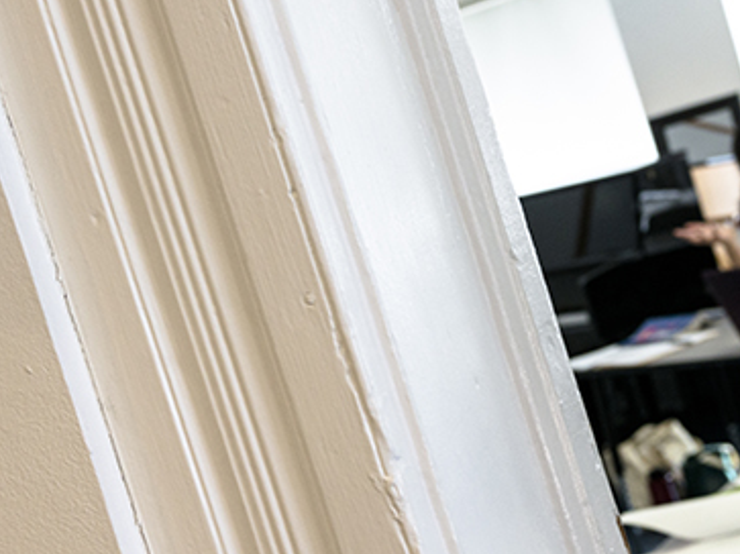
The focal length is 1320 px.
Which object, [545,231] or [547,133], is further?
[547,133]

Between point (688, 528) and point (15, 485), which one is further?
point (688, 528)

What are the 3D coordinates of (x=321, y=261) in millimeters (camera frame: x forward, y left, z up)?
(668, 25, 8)

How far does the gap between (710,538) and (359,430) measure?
1.98 meters

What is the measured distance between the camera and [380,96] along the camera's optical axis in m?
0.73

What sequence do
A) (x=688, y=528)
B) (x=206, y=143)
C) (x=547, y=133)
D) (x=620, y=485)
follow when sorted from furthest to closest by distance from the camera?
(x=547, y=133)
(x=620, y=485)
(x=688, y=528)
(x=206, y=143)

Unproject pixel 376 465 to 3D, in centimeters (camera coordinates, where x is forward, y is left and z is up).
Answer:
(67, 0, -10)

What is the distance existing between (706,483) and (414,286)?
233 cm

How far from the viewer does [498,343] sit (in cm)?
77

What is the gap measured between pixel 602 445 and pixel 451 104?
14.7 feet

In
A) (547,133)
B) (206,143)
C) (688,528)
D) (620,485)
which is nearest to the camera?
(206,143)

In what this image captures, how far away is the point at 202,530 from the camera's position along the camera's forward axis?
0.70 m

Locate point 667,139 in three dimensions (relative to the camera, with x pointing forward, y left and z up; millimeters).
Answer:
(6708, -1520, 704)

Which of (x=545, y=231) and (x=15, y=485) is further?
(x=545, y=231)

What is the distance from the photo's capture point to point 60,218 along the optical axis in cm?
70

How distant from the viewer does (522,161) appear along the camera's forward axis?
7978 mm

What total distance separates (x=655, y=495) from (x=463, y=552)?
8.72 feet

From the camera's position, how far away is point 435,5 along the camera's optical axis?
0.78 meters

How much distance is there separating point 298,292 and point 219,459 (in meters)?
0.10

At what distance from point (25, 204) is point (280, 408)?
0.57ft

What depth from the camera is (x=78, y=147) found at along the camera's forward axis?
686 millimetres

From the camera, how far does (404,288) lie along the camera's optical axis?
710 millimetres

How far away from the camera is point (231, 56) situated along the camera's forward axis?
2.17ft
